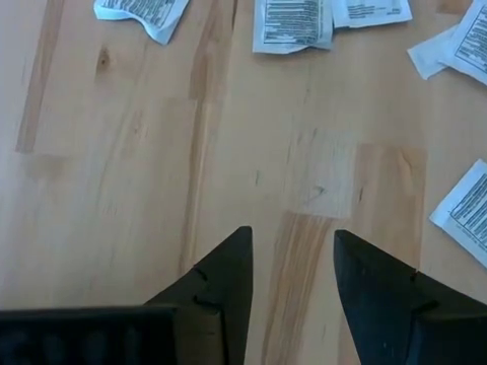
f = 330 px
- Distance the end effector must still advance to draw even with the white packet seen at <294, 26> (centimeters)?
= 13.8
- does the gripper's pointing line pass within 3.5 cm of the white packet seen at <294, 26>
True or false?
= False.
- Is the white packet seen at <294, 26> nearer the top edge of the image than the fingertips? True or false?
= True.
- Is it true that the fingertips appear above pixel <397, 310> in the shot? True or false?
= True.
